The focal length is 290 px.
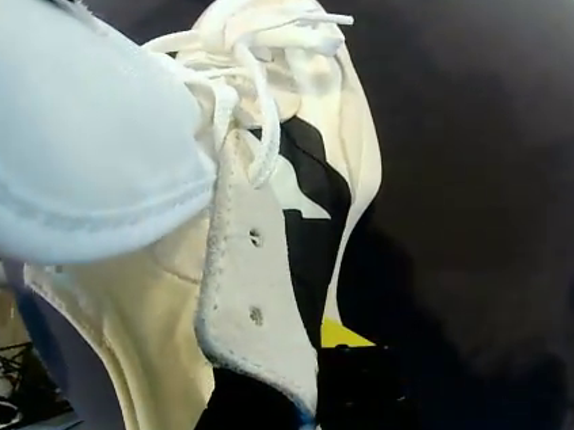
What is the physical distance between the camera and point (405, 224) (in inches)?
7.73

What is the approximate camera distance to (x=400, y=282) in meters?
0.192

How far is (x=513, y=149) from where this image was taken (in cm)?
18.4

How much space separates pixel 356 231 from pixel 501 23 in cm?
29.2

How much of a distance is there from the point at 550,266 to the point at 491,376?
108 millimetres

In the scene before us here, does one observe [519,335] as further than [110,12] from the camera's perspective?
No

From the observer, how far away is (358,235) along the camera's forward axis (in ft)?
0.662

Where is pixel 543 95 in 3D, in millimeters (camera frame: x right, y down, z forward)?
(255, -121, 180)

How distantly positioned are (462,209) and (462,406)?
17.0 centimetres

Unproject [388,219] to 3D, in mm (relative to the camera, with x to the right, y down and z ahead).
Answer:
(74, 3, 199)

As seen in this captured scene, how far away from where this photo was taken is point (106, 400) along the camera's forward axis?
8.79 inches

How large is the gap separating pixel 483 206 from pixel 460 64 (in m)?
0.135

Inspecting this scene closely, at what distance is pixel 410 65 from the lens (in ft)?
0.685

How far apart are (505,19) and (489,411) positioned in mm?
411

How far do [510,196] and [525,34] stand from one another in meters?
0.211

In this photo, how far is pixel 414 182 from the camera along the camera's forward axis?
0.650 feet

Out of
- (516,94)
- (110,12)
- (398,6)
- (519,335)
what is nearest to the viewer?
(519,335)

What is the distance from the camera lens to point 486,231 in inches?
7.21

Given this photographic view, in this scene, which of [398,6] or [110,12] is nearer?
[398,6]

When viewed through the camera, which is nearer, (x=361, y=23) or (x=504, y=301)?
(x=504, y=301)

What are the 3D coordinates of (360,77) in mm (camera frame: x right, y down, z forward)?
(60, -116, 215)

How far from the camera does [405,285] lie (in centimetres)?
19.1

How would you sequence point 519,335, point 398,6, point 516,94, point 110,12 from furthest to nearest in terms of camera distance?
point 110,12 → point 398,6 → point 516,94 → point 519,335
